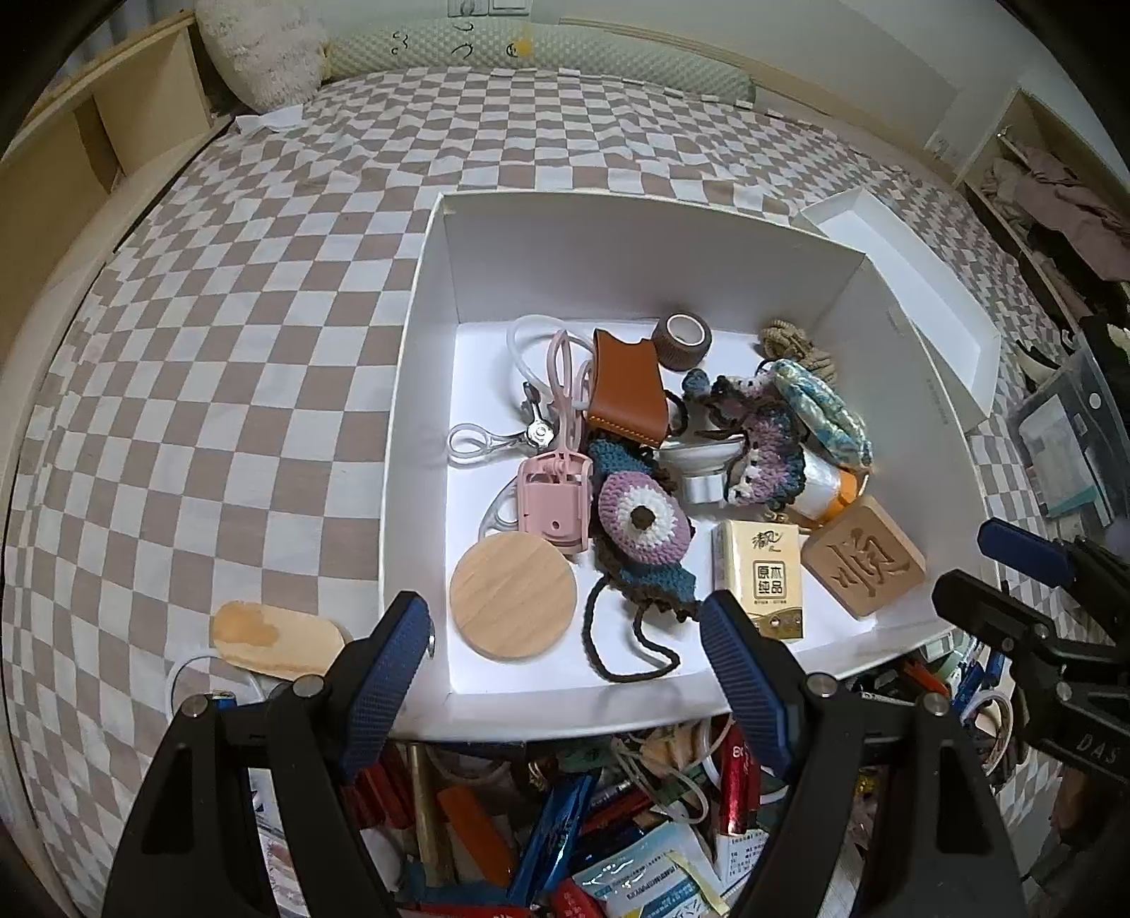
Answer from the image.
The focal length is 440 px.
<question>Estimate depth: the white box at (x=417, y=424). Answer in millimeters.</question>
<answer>Around 184 millimeters.</answer>
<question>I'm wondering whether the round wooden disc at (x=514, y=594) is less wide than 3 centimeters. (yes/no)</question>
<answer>no</answer>
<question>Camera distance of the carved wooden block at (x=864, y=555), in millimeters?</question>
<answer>I'd say 227 millimeters.</answer>
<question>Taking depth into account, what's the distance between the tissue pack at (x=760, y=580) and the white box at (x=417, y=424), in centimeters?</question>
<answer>Estimated: 20.0 centimeters.</answer>
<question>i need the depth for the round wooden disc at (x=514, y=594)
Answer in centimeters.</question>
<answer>About 22.1 centimeters.</answer>
